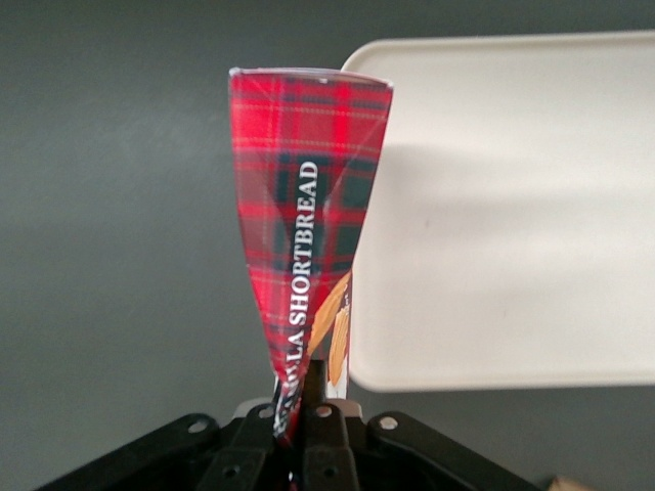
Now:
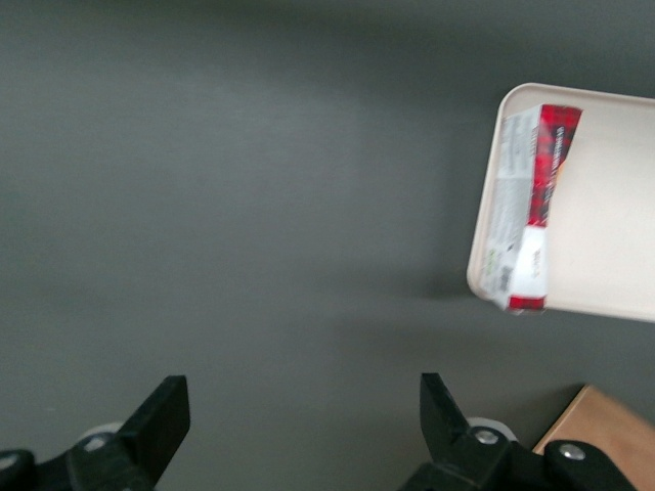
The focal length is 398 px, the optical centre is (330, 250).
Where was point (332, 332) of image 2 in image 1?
hidden
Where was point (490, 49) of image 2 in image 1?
out of view
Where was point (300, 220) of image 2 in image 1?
[81, 312]
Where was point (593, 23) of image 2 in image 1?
out of view
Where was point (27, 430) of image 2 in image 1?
out of view
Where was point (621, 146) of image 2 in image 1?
[553, 118]
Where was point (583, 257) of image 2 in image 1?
[521, 299]
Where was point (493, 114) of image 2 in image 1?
hidden
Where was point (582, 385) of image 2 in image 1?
[552, 477]
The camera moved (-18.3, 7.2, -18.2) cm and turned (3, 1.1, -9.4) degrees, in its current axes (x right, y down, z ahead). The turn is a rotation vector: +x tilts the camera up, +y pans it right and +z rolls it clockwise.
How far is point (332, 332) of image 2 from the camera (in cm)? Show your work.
In image 1: hidden, so can't triangulate
Estimated depth ≈ 52.7 cm
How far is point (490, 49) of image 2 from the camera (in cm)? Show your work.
In image 1: out of view, so can't triangulate
Estimated depth ≈ 46.7 cm
